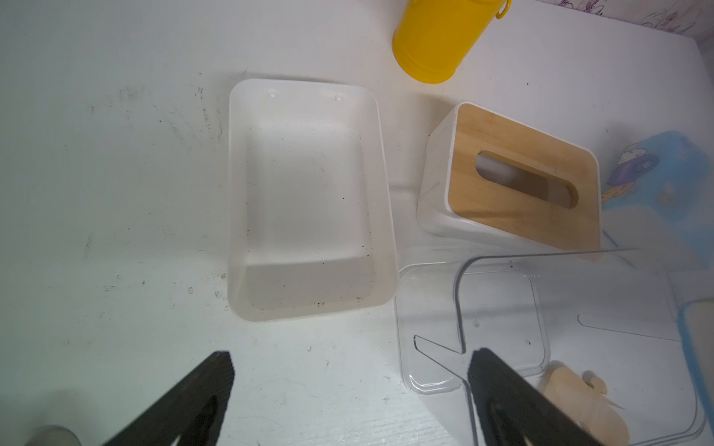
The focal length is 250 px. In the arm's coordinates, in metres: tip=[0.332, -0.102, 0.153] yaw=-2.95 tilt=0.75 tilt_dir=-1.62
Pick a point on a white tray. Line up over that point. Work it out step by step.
White tray: pixel (309, 193)
Spot straight below the gripper: (319, 319)
Error right in the image ≈ -0.013 m
Error up in the image ≈ 0.113 m
Image right, in the arm's axes = (cos(yaw), sin(yaw)) = (cos(-2.95), sin(-2.95)) = (-0.982, -0.190)
Image up, in the arm's axes = (-sin(yaw), cos(yaw)) = (0.190, -0.982)
Move = error right × image right + error up × image up = -0.013 × (-0.982, -0.190) + 0.113 × (0.190, -0.982) = (0.034, -0.108) m
Target = tip + move = (0.332, -0.102) + (0.034, -0.108) = (0.366, -0.210) m
Length of the move = √(0.034² + (-0.108)²) = 0.113 m
Already lined up (within 0.02 m)? 0.113 ≥ 0.02, so no
